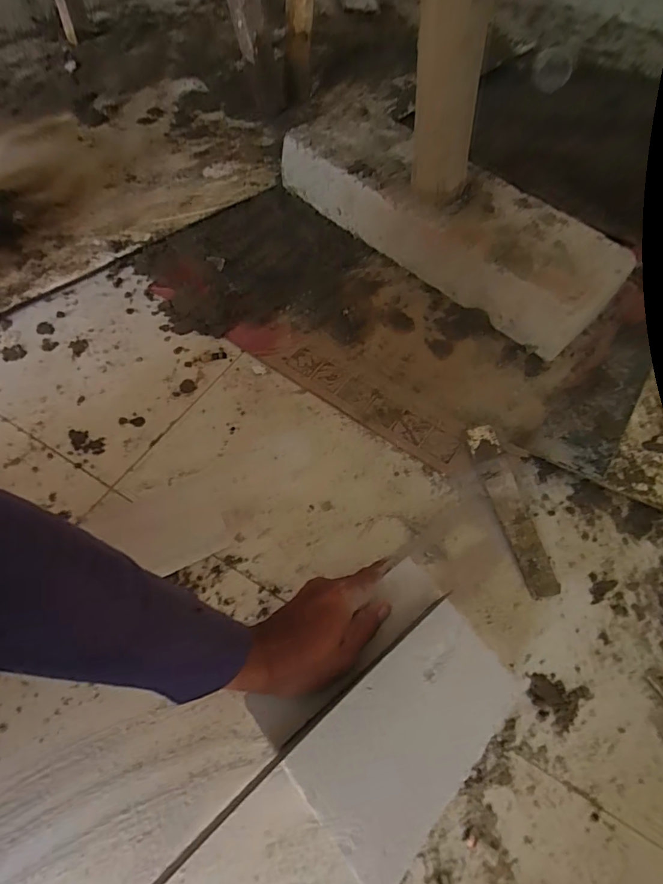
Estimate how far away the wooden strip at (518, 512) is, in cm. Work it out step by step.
Opposite edges: (475, 427), (548, 598)
Physical span ≈ 22.7 cm
Span in pixels = √((548 - 475)² + (598 - 427)²) = 186 px
Focal length ≈ 470 px
Distance from the camera = focal length × physical span / span in pixels = 470 × 22.7 / 186 = 57.4 cm
